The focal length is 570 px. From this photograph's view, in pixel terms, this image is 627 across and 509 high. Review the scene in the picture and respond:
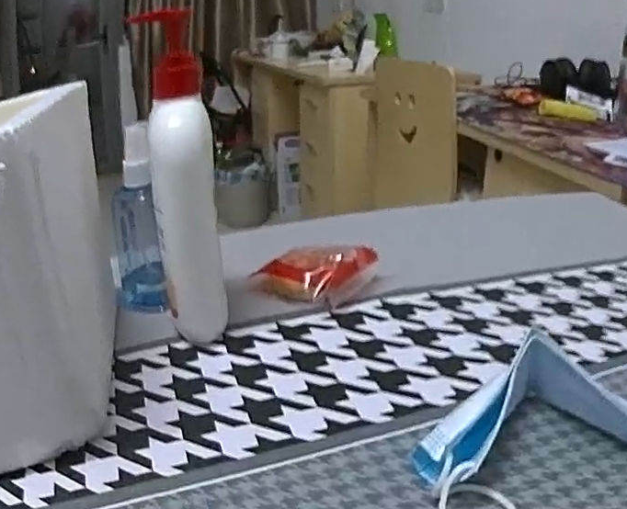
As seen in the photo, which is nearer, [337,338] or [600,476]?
[600,476]

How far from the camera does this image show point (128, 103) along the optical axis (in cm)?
355.6

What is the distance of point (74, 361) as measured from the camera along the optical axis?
24.6 cm

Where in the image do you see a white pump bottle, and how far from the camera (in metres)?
[186,201], 0.312 metres

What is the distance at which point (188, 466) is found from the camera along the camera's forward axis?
251 mm

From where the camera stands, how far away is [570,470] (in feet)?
0.741

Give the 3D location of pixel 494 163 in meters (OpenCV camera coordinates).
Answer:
(0.319, -0.173, 0.988)

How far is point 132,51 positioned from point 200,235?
3.512 meters

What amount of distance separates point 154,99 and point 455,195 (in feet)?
2.880

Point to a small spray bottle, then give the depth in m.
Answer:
(140, 238), 0.380 m

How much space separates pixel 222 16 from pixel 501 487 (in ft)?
12.241

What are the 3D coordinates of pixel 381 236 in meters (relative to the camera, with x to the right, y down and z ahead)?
(0.059, -0.015, 0.490)

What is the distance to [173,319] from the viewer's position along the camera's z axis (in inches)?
13.89

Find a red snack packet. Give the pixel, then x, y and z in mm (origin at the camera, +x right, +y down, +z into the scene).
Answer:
[319,270], at (4, 11, 381)

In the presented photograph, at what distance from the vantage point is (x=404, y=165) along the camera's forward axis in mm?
1268

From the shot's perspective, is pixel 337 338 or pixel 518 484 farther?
pixel 337 338

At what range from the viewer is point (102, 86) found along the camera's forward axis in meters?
3.563

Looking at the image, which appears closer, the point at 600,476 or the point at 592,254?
the point at 600,476

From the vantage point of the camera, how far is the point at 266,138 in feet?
9.005

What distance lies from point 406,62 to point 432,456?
3.516 feet

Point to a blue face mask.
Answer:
(507, 403)
